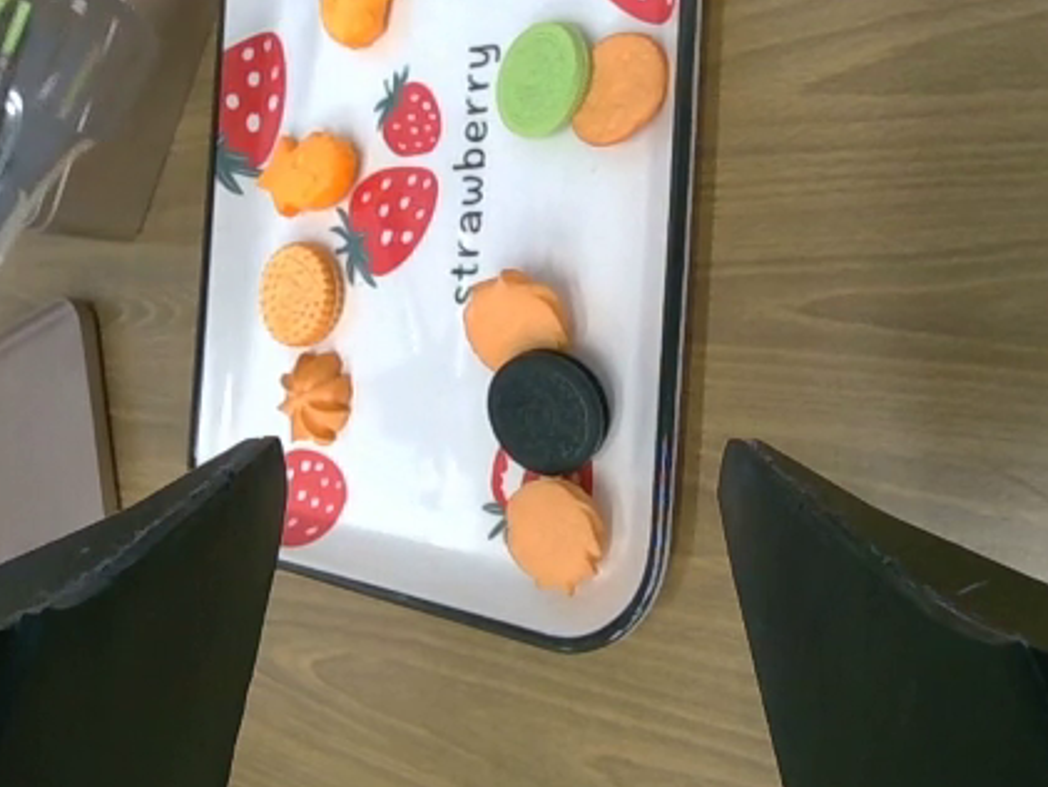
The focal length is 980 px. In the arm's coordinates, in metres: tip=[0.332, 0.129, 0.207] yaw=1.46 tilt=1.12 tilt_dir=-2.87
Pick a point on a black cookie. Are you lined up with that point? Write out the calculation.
Black cookie: pixel (546, 399)
Going straight down, the gripper lands at: (882, 407)
Offset right in the picture: about -0.109 m
Offset up in the picture: about 0.003 m
Picture right, in the arm's axes = (cos(yaw), sin(yaw)) = (cos(1.46), sin(1.46)) = (0.111, 0.994)
Picture up, in the arm's axes = (-sin(yaw), cos(yaw)) = (-0.994, 0.111)
Move = offset right * picture right + offset up * picture up = -0.109 * (0.111, 0.994) + 0.003 * (-0.994, 0.111) = (-0.015, -0.108) m
Target = tip + move = (0.332, 0.129) + (-0.015, -0.108) = (0.317, 0.021) m
Distance to move = sqrt((-0.015)^2 + (-0.108)^2) = 0.109 m
Lined up (within 0.02 m)? 0.109 >= 0.02, so no
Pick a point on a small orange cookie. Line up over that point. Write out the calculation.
Small orange cookie: pixel (302, 282)
Going straight down, the gripper lands at: (882, 407)
Offset right in the picture: about -0.250 m
Offset up in the picture: about 0.058 m
Picture right, in the arm's axes = (cos(yaw), sin(yaw)) = (cos(1.46), sin(1.46)) = (0.111, 0.994)
Picture up, in the arm's axes = (-sin(yaw), cos(yaw)) = (-0.994, 0.111)
Move = offset right * picture right + offset up * picture up = -0.250 * (0.111, 0.994) + 0.058 * (-0.994, 0.111) = (-0.085, -0.242) m
Target = tip + move = (0.332, 0.129) + (-0.085, -0.242) = (0.247, -0.113) m
Distance to move = sqrt((-0.085)^2 + (-0.242)^2) = 0.256 m
Already lined up (within 0.02 m)? 0.256 >= 0.02, so no
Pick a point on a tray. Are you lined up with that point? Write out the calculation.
Tray: pixel (596, 220)
Going straight down, the gripper lands at: (882, 407)
Offset right in the picture: about -0.099 m
Offset up in the picture: about 0.069 m
Picture right, in the arm's axes = (cos(yaw), sin(yaw)) = (cos(1.46), sin(1.46)) = (0.111, 0.994)
Picture up, in the arm's axes = (-sin(yaw), cos(yaw)) = (-0.994, 0.111)
Move = offset right * picture right + offset up * picture up = -0.099 * (0.111, 0.994) + 0.069 * (-0.994, 0.111) = (-0.080, -0.091) m
Target = tip + move = (0.332, 0.129) + (-0.080, -0.091) = (0.252, 0.038) m
Distance to move = sqrt((-0.080)^2 + (-0.091)^2) = 0.121 m
Lined up (within 0.02 m)? 0.121 >= 0.02, so no
